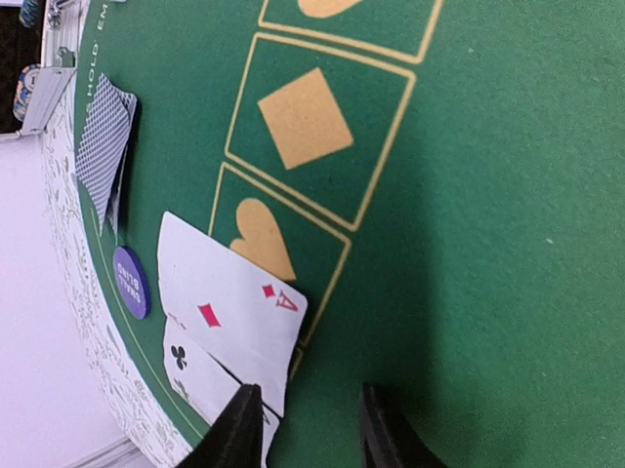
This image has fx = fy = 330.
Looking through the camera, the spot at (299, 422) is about 11.8 centimeters away.
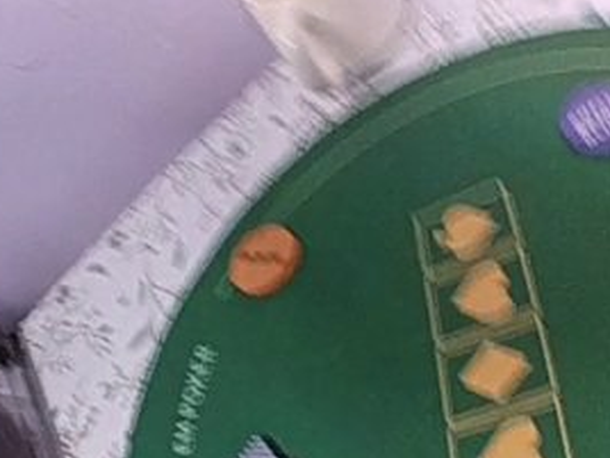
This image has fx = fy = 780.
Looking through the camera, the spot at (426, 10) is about 56.4 centimeters away.
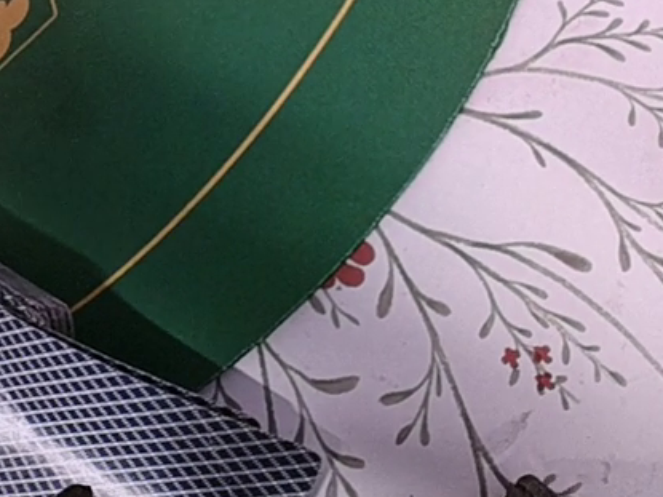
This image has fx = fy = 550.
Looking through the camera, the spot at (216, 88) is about 13.2 centimeters away.
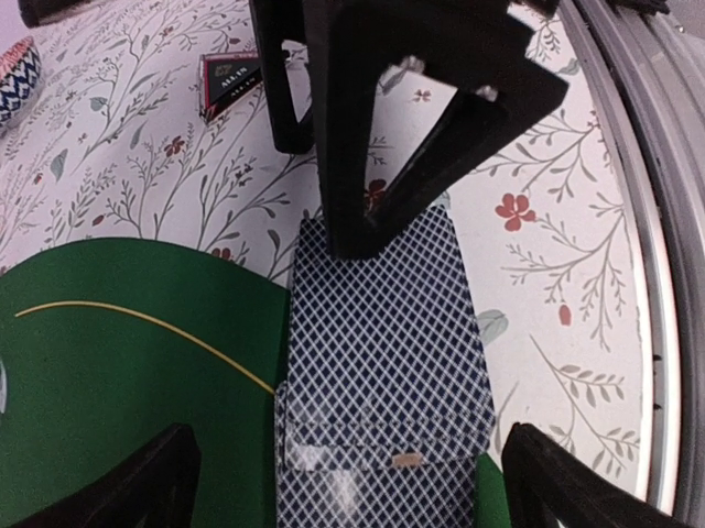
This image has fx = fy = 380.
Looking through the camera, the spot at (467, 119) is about 9.4 centimeters away.
